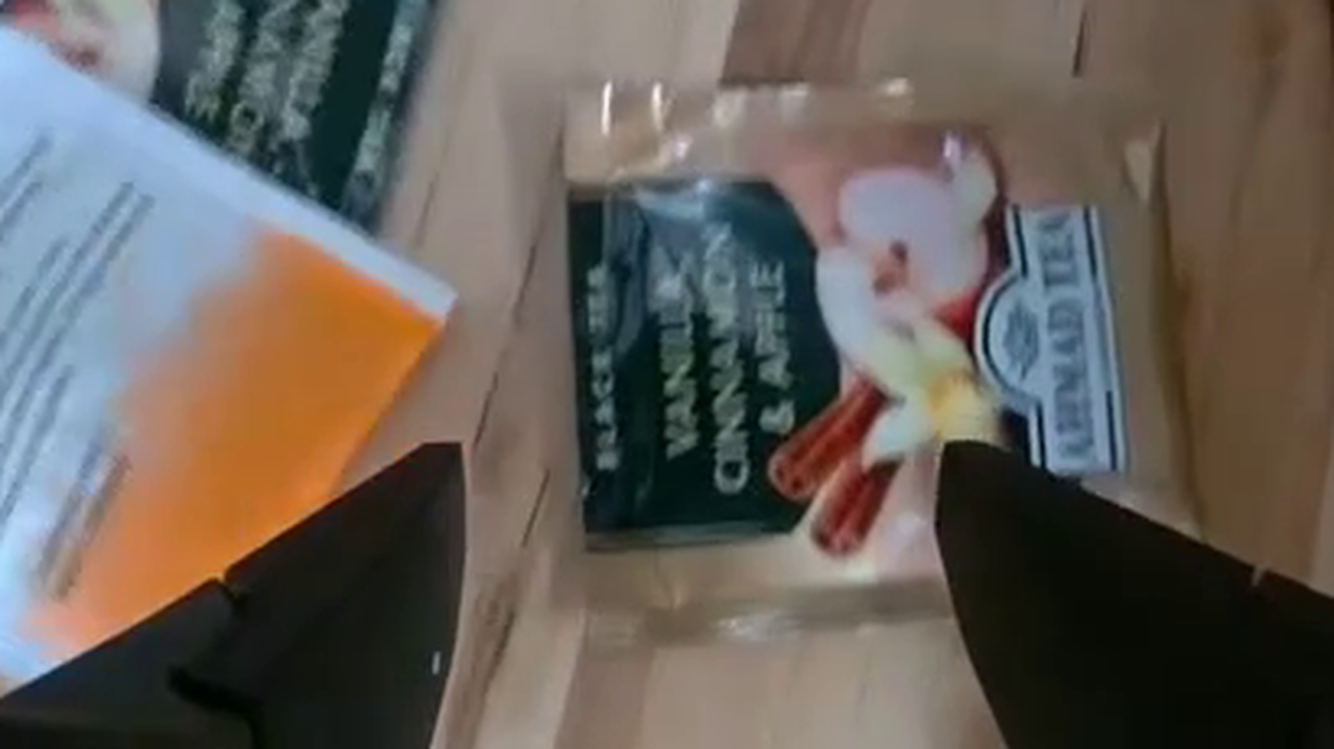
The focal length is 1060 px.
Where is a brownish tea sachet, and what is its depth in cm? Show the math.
Position in the image: (867, 278)
Endpoints: (577, 366), (1162, 330)
Apparent size = √((1162 − 577)² + (366 − 330)²) = 586 px
True size ≈ 7.4 cm
Distance from the camera = focal length × true size ÷ apparent size = 1060 × 7.4 ÷ 586 = 13.4 cm
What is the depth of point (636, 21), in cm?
13.3
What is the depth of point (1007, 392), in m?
0.13
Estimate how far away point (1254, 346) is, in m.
0.14
